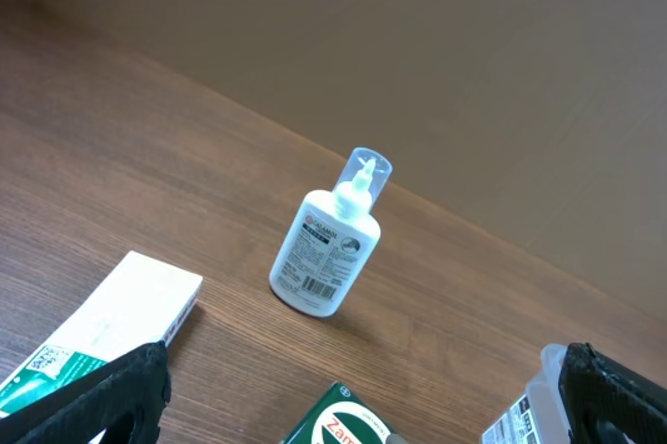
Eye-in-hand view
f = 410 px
Query: The green packet - up or down from the gripper's centerline in the wrist image?
Result: down
Query: Does the green packet appear on the left or right relative to the tool tip?
Result: left
Query: Please estimate how far the white carton at [132, 314] lies ahead of the gripper tips along its pointing axis. Measure in cm.
Result: around 11.4 centimeters
Query: Which direction and how far sideways to align the fingertips with the white carton at [132, 314]? Measure in cm.
Result: left: 13.6 centimeters
